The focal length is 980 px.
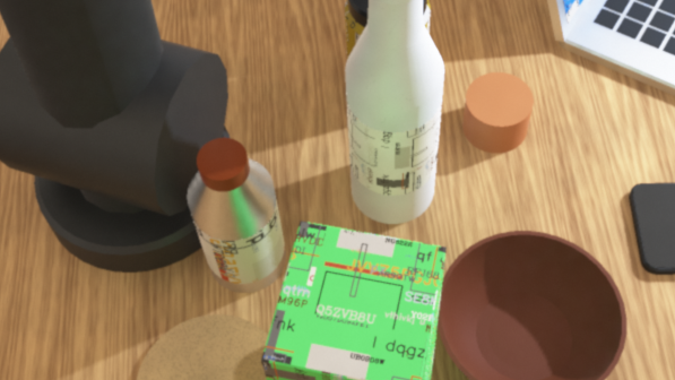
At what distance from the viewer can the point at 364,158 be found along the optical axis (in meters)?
0.63

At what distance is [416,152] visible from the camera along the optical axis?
61.9 cm

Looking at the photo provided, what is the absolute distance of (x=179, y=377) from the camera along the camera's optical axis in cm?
63.6

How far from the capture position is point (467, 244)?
68.2cm

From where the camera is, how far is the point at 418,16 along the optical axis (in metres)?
0.54

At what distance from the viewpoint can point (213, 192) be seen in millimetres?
582

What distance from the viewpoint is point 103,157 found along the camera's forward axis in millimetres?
585

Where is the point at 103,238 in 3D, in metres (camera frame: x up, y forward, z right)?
(-0.032, 0.656, -0.157)

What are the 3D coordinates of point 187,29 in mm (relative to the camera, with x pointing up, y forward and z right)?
(131, 793, -123)

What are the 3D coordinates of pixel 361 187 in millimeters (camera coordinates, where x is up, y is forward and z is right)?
(2, 669, 16)

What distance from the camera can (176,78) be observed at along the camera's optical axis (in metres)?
0.58

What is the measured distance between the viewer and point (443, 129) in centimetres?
73.3
